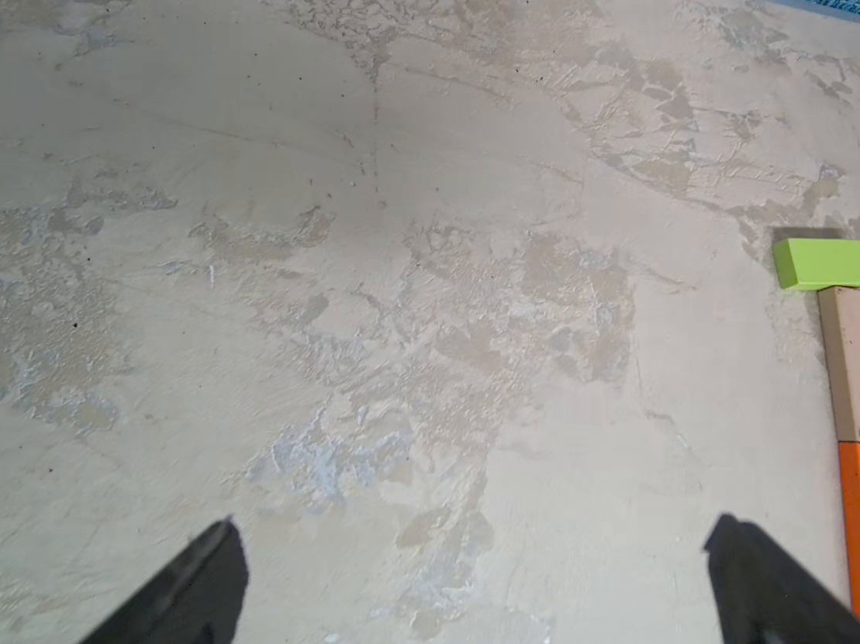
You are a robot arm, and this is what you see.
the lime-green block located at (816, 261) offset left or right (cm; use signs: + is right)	20.6
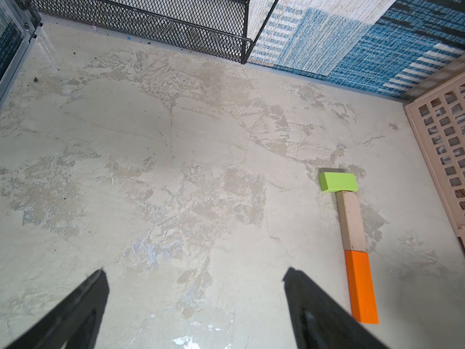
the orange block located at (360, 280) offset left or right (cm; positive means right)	23.1
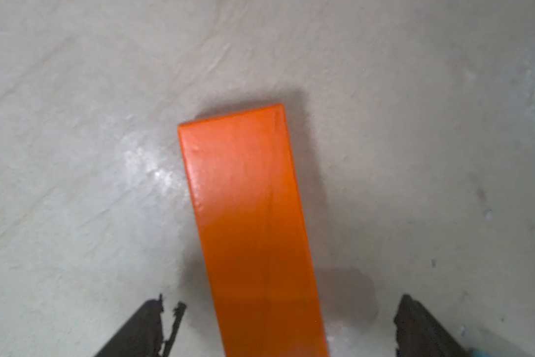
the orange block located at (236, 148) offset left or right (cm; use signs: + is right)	-1.2
